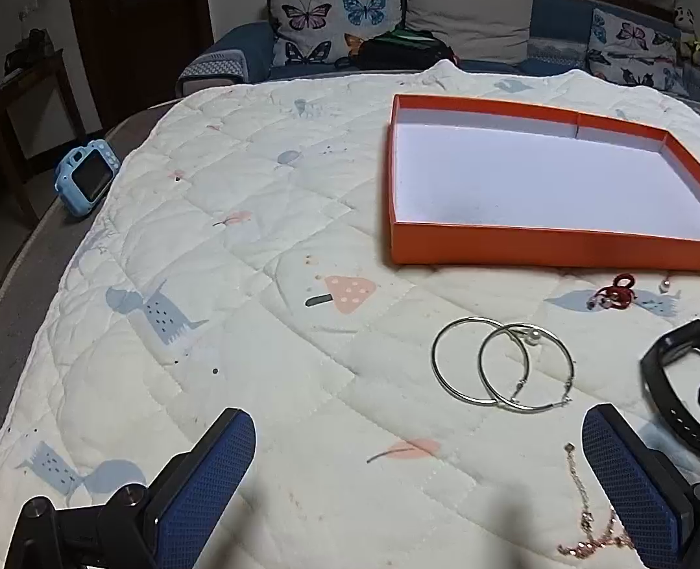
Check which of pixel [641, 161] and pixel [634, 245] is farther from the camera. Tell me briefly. That's pixel [641, 161].
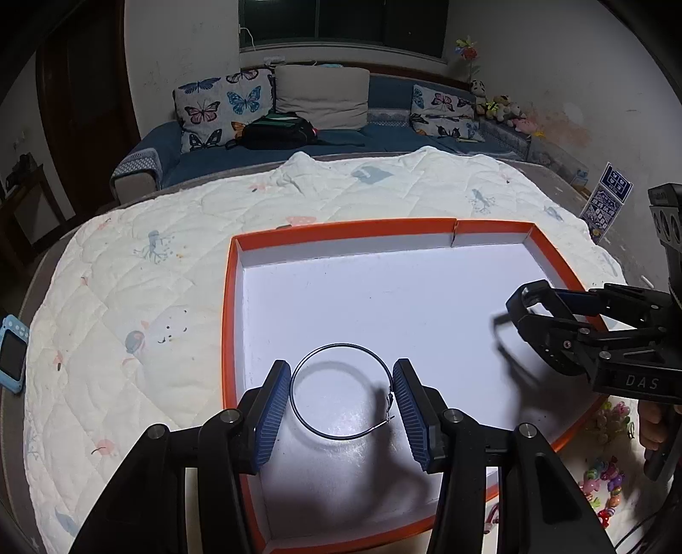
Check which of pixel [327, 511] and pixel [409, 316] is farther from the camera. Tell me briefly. That's pixel [409, 316].
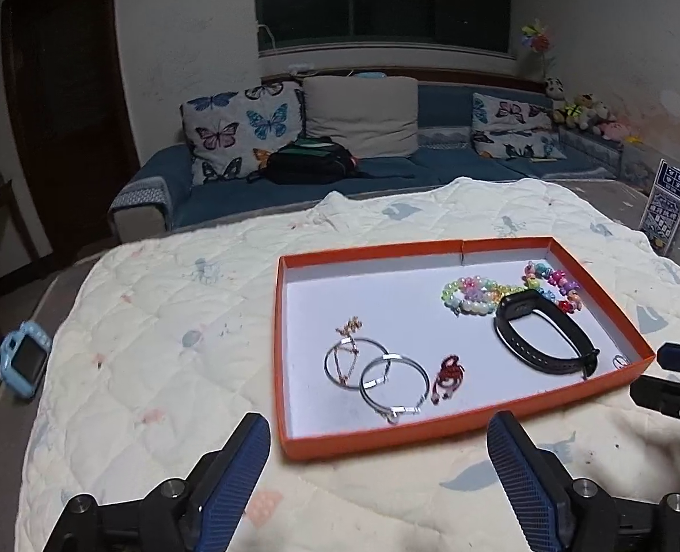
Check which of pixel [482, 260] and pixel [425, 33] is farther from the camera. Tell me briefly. That's pixel [425, 33].
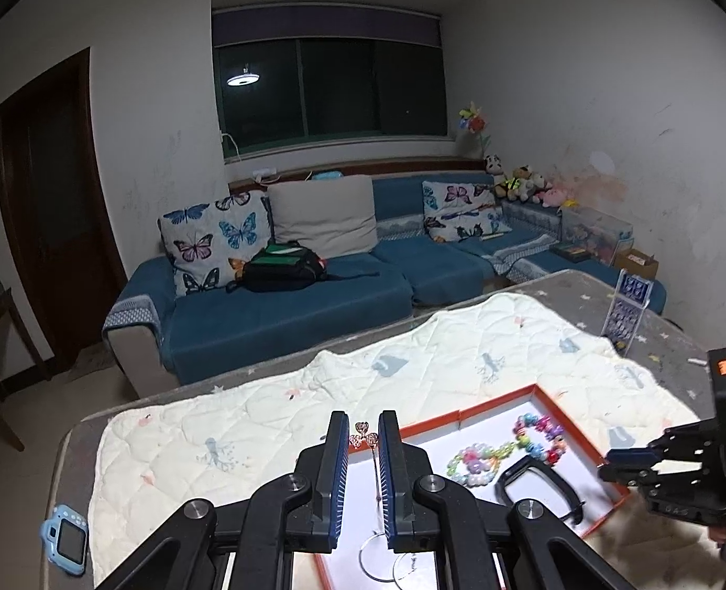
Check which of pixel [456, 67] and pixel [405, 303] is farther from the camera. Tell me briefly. That's pixel [456, 67].
